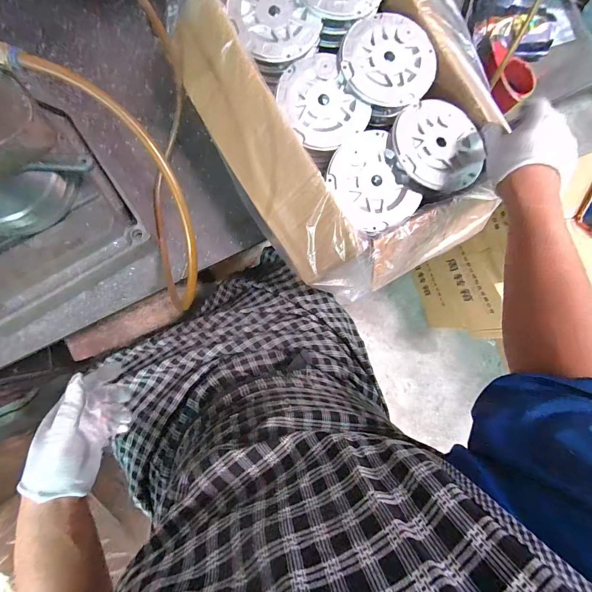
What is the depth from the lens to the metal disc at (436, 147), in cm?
44.9
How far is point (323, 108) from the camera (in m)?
0.448
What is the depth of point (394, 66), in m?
0.450
